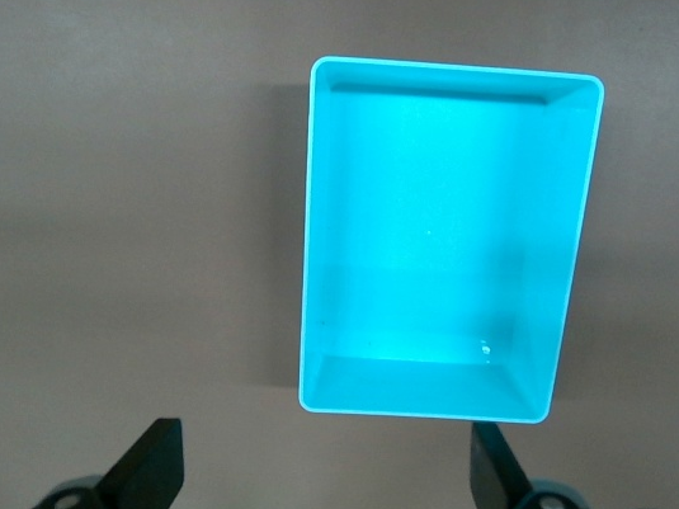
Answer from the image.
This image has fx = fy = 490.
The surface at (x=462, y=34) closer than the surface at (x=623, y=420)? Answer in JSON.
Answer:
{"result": true}
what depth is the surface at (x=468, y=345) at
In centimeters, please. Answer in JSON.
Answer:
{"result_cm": 54.1}
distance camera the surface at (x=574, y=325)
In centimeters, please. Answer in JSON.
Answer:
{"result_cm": 52.6}
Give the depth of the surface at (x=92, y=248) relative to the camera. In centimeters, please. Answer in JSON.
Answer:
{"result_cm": 53.5}
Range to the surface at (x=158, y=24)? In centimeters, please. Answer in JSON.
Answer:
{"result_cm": 47.9}
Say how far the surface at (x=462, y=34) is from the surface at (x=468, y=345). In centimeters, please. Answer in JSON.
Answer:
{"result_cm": 32.4}
